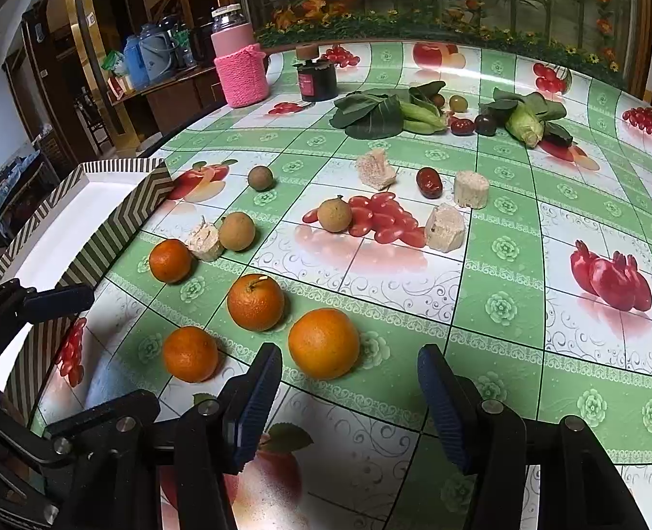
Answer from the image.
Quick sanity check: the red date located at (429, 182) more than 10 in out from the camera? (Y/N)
N

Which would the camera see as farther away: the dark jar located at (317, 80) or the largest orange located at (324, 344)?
dark jar

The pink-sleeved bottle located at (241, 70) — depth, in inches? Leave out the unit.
15.3

